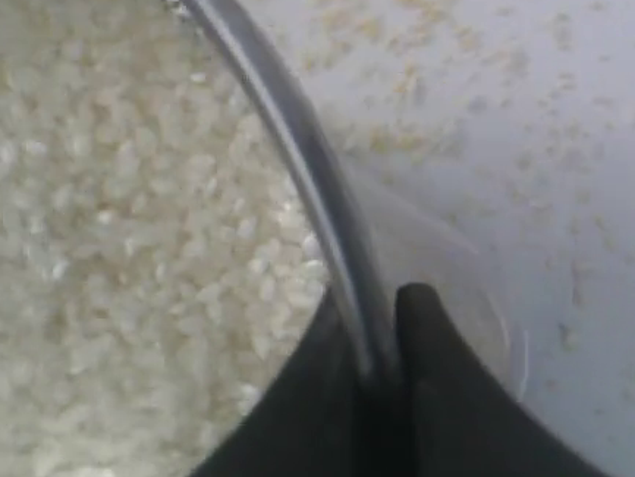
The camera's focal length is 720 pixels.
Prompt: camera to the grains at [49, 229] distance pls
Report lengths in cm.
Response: 14.3 cm

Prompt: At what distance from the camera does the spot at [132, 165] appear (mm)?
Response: 139 mm

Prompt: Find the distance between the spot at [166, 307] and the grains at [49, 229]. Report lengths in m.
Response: 0.027 m

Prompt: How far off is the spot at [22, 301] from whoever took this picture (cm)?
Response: 14.5 cm

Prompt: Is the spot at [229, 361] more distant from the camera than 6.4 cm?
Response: Yep

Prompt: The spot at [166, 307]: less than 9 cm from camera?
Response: Nope

